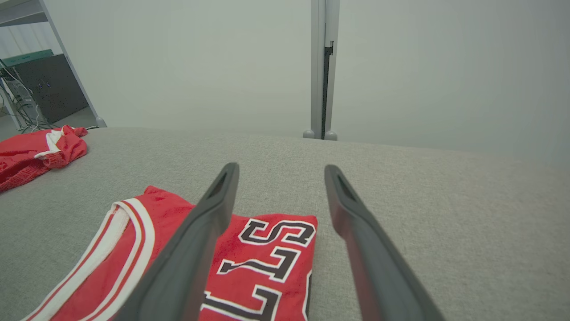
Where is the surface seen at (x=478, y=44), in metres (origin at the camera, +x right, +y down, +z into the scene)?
(0.437, -0.252, 0.464)

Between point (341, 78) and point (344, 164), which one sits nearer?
point (344, 164)

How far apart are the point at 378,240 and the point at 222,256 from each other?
0.493ft

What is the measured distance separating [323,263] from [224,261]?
0.09m

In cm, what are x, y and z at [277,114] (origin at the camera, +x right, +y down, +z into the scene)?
(-1.9, -13.9, 70.2)

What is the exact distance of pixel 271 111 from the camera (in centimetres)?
70.2

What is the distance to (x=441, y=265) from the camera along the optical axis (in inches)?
7.34

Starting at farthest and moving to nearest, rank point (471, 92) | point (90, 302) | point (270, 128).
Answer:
point (270, 128) > point (471, 92) > point (90, 302)

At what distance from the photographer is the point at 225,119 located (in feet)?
2.53

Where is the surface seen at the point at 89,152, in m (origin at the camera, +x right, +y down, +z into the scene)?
(-0.379, -0.010, 0.414)

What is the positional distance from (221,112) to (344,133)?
1.391 feet

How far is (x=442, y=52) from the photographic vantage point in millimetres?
494

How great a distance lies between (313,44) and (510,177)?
19.22 inches

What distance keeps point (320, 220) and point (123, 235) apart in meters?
0.20

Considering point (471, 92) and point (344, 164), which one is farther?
point (471, 92)

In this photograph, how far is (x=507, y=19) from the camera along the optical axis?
0.43 m

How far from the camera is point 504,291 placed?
166 millimetres

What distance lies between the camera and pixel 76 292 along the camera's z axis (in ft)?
0.54

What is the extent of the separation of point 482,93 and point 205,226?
69.8 centimetres

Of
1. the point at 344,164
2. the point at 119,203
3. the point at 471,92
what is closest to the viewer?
the point at 119,203

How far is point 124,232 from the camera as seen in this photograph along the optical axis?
21.0 cm

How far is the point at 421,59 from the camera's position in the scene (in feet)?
1.69

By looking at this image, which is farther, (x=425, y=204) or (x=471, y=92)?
(x=471, y=92)
